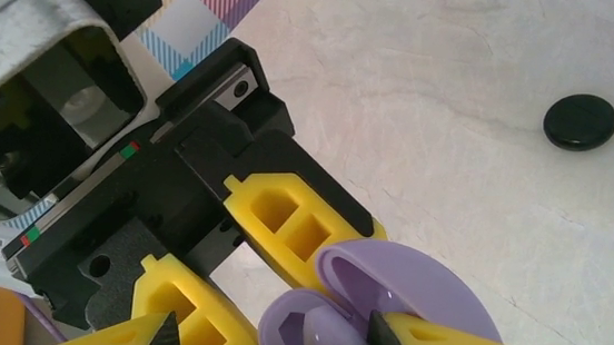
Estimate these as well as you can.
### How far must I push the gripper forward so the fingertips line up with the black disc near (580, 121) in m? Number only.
0.267

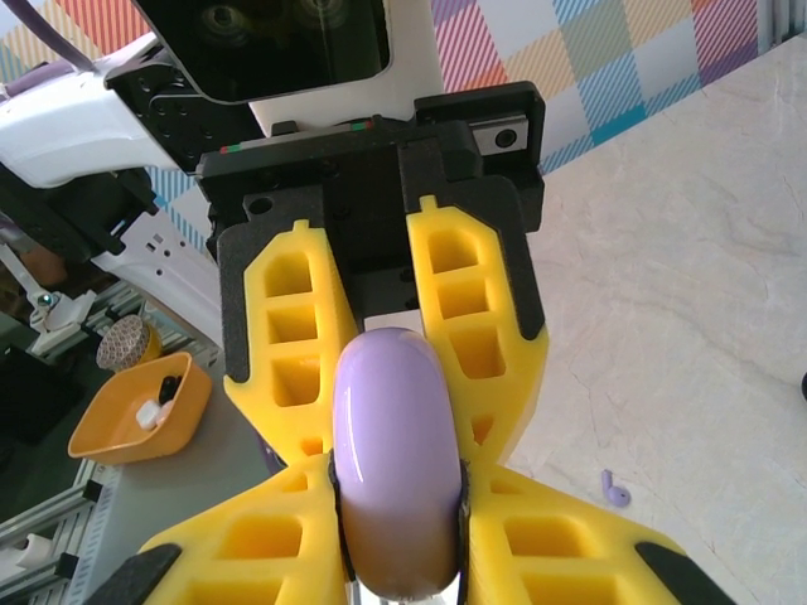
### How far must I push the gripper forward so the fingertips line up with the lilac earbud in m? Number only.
0.231

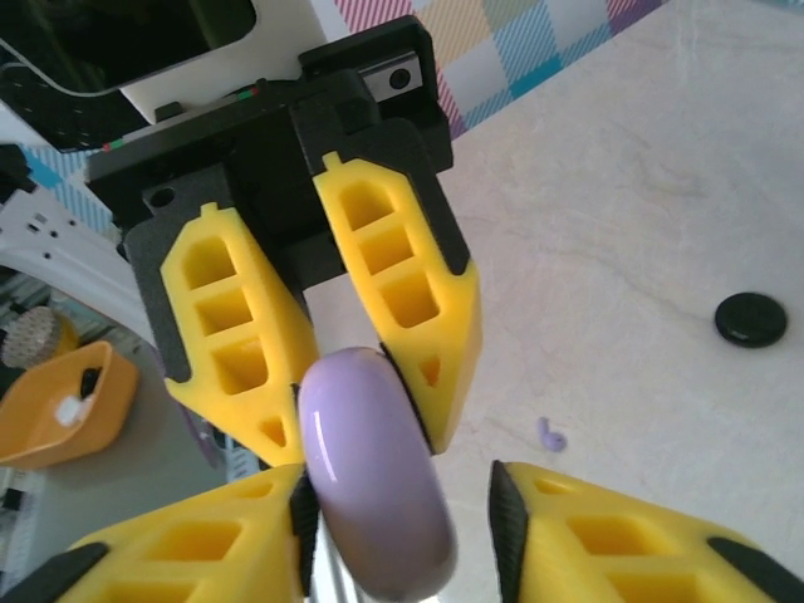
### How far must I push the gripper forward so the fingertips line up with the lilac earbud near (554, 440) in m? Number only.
0.263

